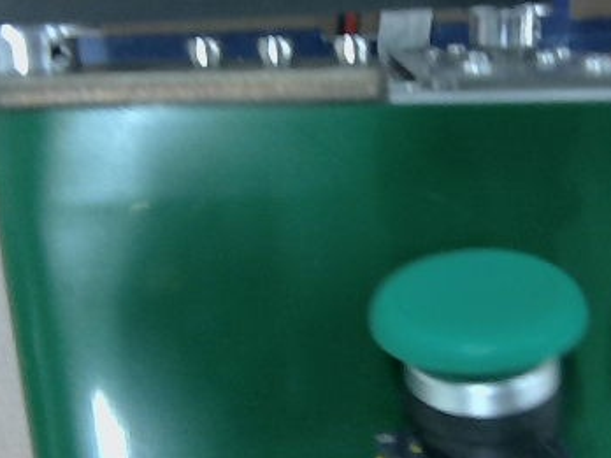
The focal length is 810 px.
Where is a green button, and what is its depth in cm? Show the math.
Location: (466, 314)
Endpoints: (369, 314), (587, 314)
Span in pixels = 587 - 369 = 218 px
Real span ≈ 4.2 cm
Depth = focal length × real span / span in pixels = 810 × 4.2 / 218 = 15.6 cm
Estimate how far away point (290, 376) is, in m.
0.172
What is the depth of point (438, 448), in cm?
16.3
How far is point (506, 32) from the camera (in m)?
0.180
